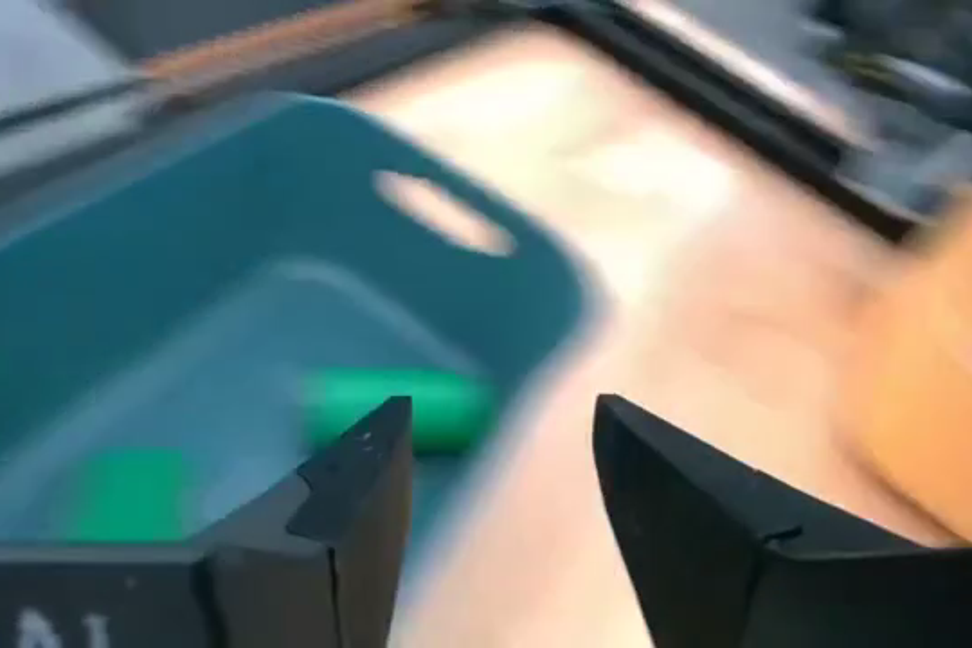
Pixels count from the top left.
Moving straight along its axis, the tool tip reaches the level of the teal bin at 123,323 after 8.7 cm.
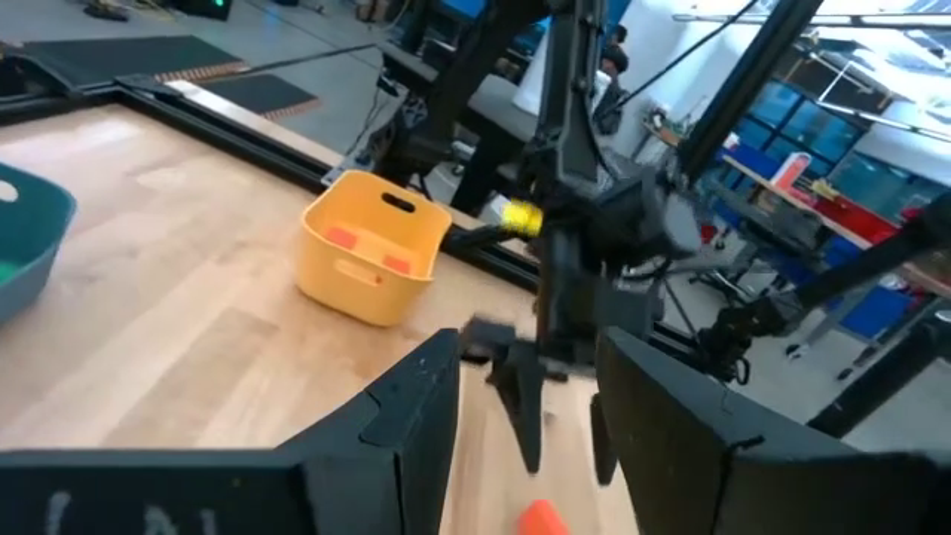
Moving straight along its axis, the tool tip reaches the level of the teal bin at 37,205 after 23.2 cm.
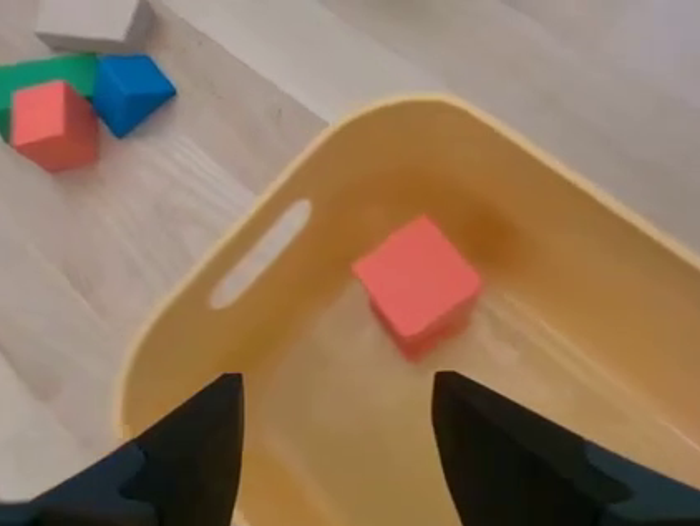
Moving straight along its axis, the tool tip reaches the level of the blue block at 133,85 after 18.6 cm.
